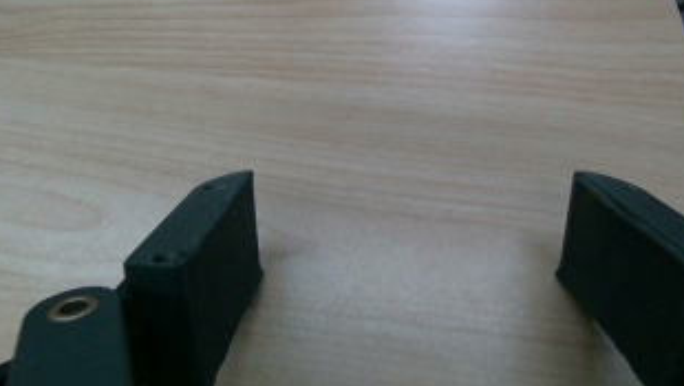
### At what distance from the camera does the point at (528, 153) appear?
0.119 metres

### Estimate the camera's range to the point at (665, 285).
0.064 metres

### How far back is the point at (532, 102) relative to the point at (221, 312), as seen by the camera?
0.052 metres

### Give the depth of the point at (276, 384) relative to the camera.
0.096 metres

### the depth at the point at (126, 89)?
0.136 metres

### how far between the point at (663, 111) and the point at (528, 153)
0.042 metres

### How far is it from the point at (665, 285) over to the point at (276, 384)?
0.070 metres

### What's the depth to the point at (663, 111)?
0.124 metres

